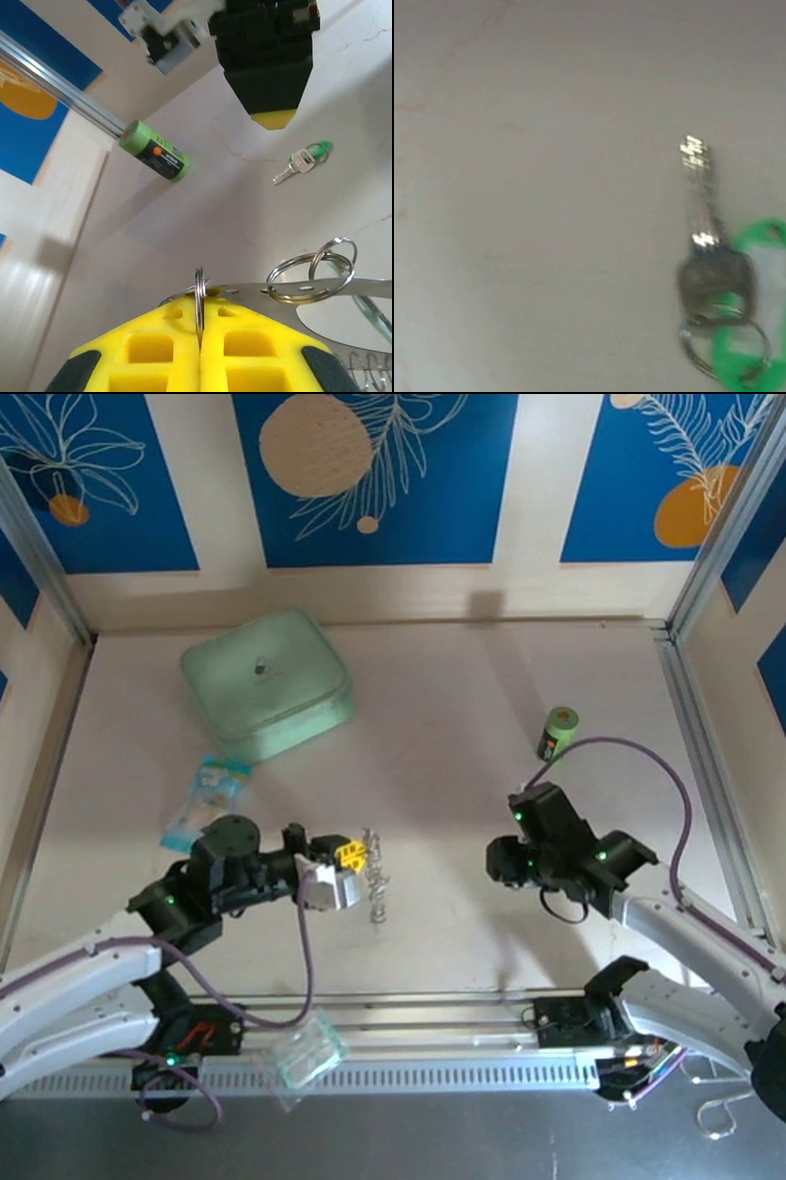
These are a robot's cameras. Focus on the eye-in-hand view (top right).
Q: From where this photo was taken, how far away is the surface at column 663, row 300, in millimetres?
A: Roughly 177 mm
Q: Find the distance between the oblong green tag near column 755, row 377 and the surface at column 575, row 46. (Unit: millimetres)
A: Roughly 107 mm
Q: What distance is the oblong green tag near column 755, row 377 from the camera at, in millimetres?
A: Roughly 166 mm
